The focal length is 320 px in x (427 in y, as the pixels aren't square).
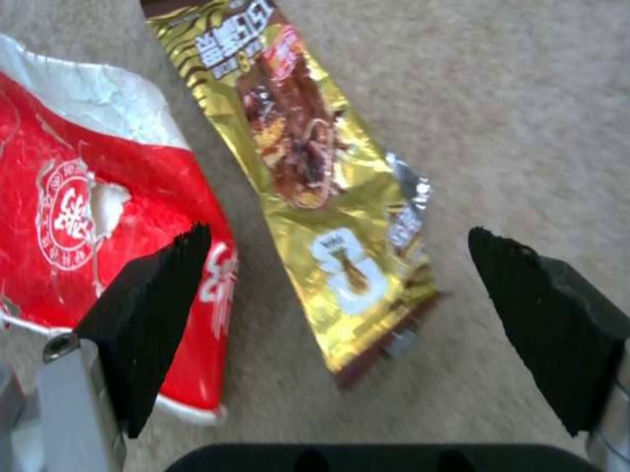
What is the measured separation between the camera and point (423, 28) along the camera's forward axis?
187mm

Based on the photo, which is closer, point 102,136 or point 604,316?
point 604,316

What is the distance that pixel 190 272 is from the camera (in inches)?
4.23

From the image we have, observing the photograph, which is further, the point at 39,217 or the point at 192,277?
the point at 39,217

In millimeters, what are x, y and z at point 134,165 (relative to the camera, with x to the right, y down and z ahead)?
(-70, -21, 122)

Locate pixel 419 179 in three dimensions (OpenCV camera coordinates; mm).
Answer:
(52, -22, 162)

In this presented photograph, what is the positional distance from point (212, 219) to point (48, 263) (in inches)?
2.82

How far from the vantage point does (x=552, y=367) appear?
83 millimetres

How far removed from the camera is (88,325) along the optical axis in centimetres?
7.3

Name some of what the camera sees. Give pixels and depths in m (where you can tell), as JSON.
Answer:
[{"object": "red bag", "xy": [79, 216], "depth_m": 0.129}, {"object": "wrapper", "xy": [308, 177]}]

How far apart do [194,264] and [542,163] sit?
0.169 m

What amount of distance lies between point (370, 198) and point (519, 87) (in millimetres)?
103

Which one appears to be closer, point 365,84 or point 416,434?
point 416,434

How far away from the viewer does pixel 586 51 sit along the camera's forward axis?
6.98 inches

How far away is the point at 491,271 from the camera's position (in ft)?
0.352

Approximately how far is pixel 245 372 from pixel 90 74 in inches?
4.14

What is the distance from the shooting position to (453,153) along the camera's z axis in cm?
16.5

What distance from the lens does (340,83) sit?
181mm
